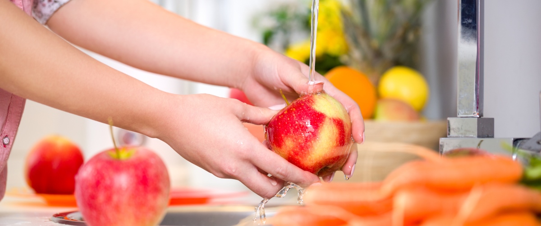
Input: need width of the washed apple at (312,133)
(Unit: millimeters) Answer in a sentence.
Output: The physical width of the washed apple at (312,133) comes out to 76 mm.
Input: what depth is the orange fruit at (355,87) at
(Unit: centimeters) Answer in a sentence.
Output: From the viewpoint of this photo, the orange fruit at (355,87) is 92.0 cm away.
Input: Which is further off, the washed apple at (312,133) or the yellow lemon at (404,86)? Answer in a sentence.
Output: Ranking the washed apple at (312,133) and the yellow lemon at (404,86) by depth, the farther comes out as the yellow lemon.
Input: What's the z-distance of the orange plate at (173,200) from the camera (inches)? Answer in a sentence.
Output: The orange plate at (173,200) sits 33.6 in from the camera.
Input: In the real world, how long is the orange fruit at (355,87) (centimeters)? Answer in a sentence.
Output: The actual length of the orange fruit at (355,87) is close to 7.7 cm.
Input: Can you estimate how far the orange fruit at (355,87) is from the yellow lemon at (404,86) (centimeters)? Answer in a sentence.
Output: The orange fruit at (355,87) lies at a distance from the yellow lemon at (404,86) of about 9.0 cm.
